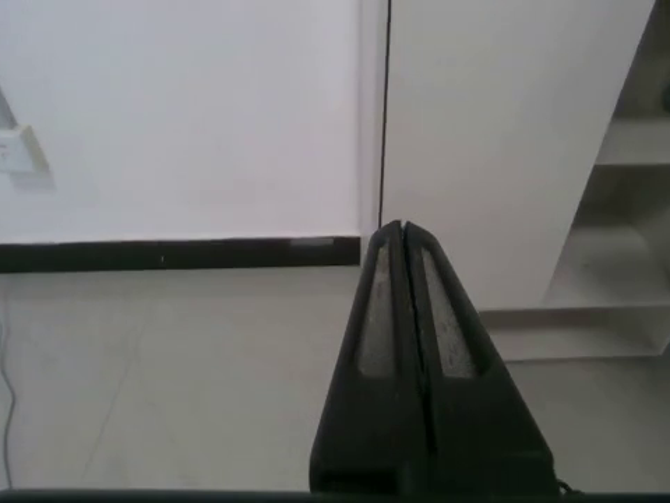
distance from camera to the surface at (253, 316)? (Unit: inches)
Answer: about 36.5 in
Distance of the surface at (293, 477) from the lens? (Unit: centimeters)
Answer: about 70.5 cm
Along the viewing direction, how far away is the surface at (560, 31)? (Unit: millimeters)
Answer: about 482 mm
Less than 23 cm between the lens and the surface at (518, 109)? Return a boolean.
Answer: false
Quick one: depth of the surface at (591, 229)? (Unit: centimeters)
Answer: about 90.0 cm
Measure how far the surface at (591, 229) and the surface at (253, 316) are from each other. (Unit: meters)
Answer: about 0.712 m
